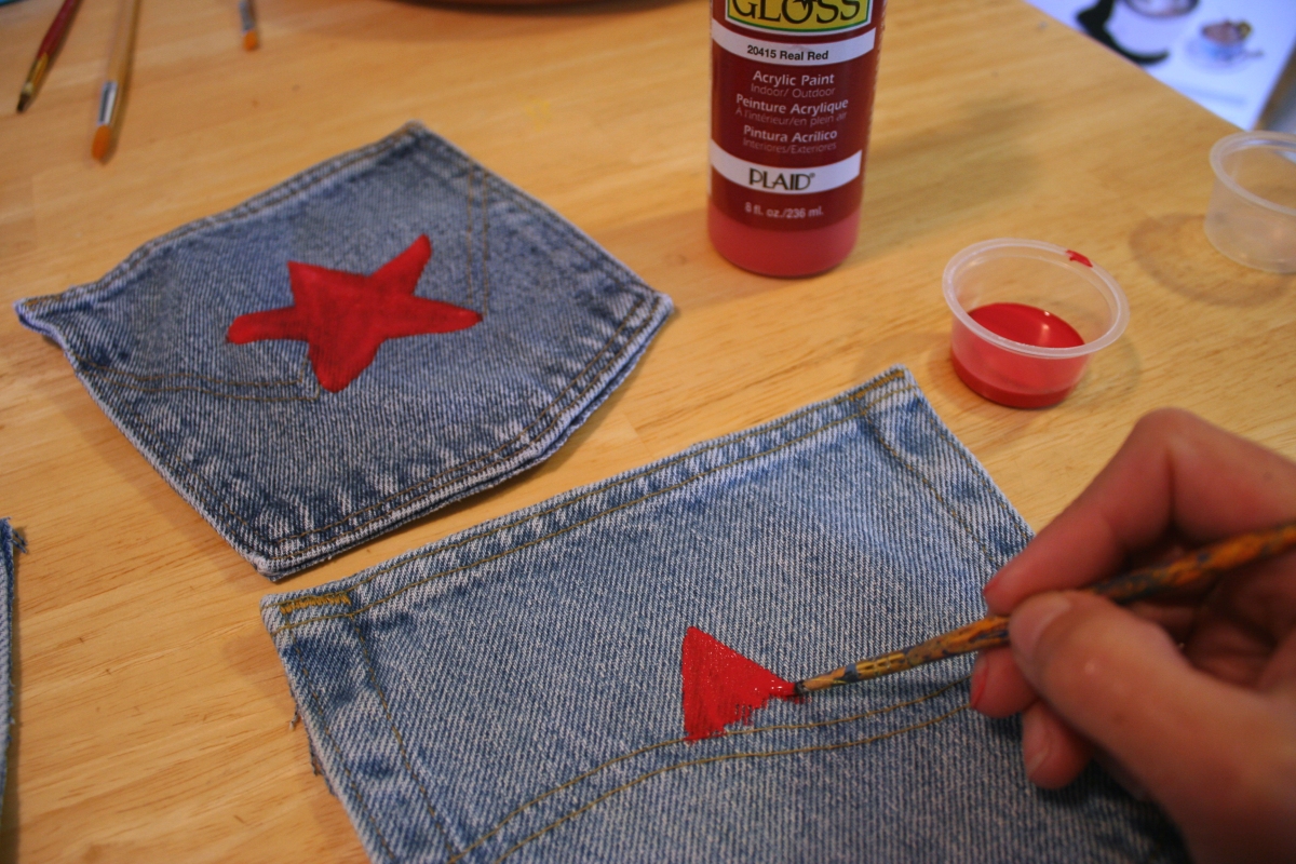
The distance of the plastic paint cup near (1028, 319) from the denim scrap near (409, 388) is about 173 mm.
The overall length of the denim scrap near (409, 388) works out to 163 mm.
